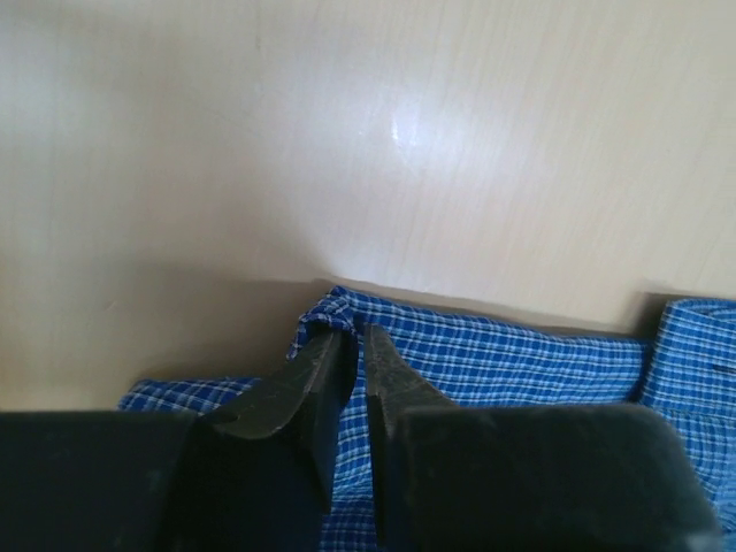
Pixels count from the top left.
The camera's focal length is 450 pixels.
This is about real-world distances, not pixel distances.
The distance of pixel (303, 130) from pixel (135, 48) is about 0.045 meters.
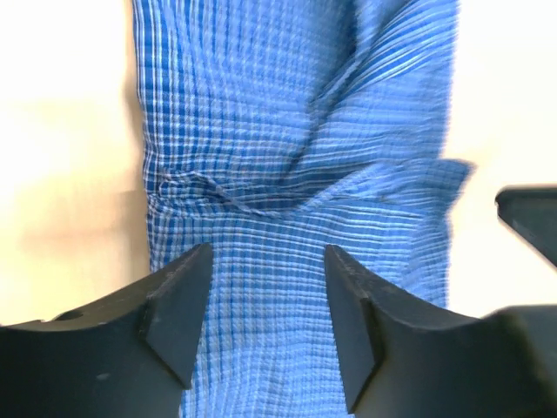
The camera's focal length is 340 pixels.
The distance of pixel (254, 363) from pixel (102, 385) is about 0.151 meters.
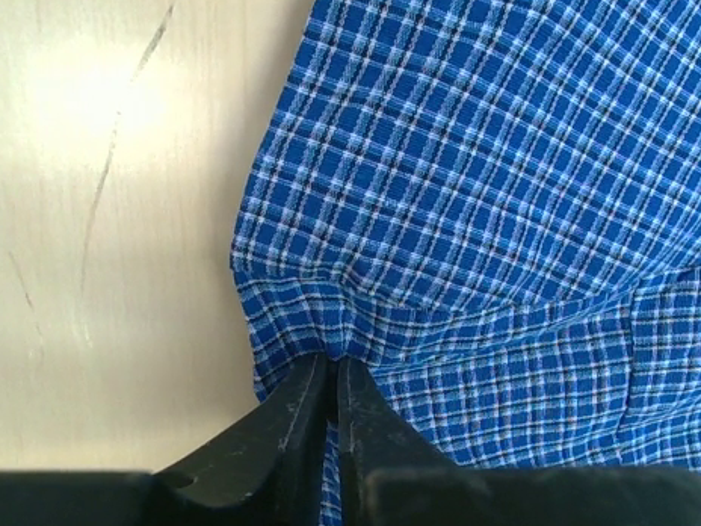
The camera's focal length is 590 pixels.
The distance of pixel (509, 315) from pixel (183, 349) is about 0.081 meters.
